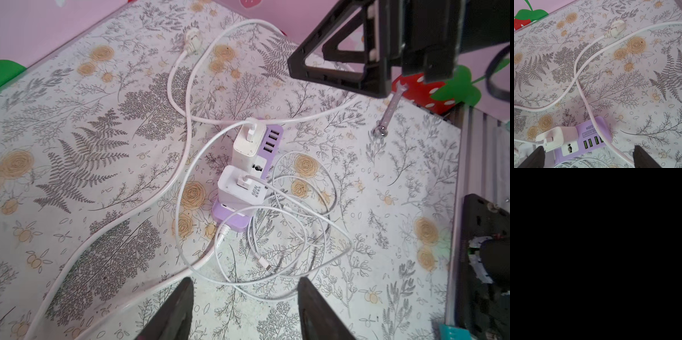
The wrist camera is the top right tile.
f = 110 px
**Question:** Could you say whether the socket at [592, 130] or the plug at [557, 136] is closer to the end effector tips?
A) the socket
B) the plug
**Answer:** B

